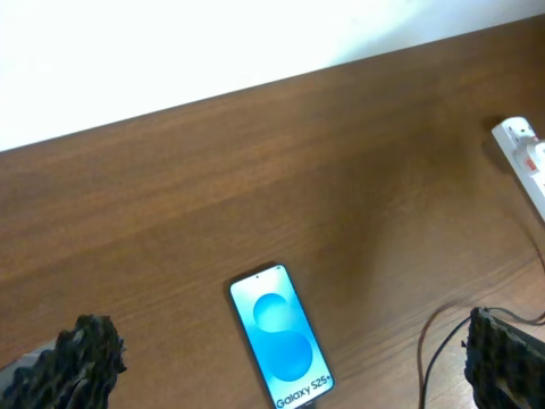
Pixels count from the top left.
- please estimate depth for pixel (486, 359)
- 8 centimeters
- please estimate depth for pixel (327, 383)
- 43 centimeters
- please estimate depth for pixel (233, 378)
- 42 centimeters
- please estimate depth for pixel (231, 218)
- 48 centimeters
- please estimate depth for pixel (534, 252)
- 55 centimeters
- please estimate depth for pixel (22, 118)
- 42 centimeters
